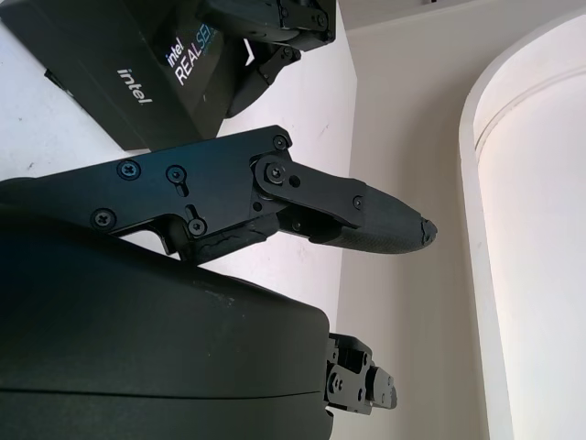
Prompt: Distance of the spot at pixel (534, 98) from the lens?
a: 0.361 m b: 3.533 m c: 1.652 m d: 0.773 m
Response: d

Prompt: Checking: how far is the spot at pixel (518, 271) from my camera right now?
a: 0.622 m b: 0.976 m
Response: a

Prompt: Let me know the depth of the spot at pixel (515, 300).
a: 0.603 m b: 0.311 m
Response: a

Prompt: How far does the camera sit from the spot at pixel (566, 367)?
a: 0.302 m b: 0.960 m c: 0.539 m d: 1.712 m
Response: c

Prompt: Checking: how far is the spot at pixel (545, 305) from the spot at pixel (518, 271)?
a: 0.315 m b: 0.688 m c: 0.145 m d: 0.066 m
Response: d

